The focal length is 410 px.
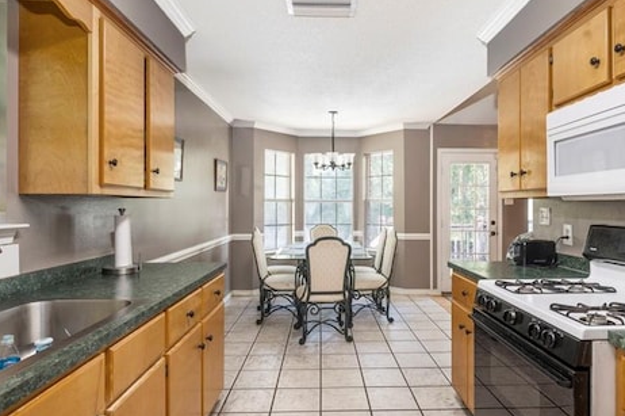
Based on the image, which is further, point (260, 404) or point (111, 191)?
point (260, 404)

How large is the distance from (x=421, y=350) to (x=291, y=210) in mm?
3333

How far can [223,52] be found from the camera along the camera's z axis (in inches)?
124

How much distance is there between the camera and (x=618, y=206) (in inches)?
76.0

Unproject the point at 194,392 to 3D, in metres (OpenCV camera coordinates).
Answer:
(-0.57, 0.89, 2.00)

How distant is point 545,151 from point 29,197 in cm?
243

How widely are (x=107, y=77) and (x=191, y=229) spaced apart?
236cm

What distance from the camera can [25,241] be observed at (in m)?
1.74

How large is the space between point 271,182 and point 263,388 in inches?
142

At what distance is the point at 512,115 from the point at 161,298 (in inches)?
86.0

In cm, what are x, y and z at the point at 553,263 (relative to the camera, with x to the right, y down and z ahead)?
(143, 33, 234)

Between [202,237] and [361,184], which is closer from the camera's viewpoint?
[202,237]

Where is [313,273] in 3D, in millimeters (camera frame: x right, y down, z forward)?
(13, 589, 3702)

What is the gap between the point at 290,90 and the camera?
4152 millimetres

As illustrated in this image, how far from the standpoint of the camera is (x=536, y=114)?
7.08 ft

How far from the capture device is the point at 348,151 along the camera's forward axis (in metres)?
6.35

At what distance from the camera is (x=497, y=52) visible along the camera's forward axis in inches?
102

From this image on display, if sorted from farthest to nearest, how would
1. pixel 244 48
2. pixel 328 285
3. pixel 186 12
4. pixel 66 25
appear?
1. pixel 328 285
2. pixel 244 48
3. pixel 186 12
4. pixel 66 25

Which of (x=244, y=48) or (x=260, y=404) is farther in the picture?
(x=244, y=48)

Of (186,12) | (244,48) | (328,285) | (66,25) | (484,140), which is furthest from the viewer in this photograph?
(484,140)

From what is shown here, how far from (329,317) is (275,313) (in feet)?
2.09

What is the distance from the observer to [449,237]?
563cm

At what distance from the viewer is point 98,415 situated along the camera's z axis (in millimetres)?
1186
